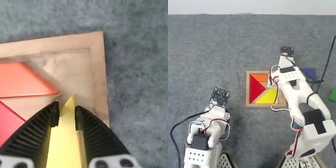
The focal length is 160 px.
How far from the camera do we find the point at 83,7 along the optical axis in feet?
0.366

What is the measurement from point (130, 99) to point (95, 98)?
0.027 metres

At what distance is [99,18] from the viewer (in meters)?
0.113

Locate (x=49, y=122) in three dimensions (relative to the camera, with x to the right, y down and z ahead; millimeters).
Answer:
(-23, 25, 104)

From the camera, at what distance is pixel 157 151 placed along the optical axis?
0.449 ft

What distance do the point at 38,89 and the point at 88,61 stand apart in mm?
45

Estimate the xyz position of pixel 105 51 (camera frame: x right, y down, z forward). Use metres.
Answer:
(0.016, -0.024, 0.118)

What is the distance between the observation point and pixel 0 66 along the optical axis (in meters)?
0.120

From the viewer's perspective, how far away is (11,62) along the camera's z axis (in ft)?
0.400

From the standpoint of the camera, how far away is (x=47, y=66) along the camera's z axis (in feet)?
0.402

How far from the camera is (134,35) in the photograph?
11.5 cm

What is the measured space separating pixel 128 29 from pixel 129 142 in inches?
3.52

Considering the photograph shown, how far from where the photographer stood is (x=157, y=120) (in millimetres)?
130

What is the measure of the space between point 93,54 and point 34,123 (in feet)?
0.205

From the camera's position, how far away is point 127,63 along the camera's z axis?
12.0 centimetres

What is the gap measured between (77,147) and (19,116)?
55 mm

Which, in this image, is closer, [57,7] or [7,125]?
[57,7]

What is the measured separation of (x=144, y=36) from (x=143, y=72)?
0.085 feet

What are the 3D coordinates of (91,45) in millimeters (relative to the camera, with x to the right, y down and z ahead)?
(5, -27, 114)

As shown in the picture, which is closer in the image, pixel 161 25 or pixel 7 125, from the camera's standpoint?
pixel 161 25
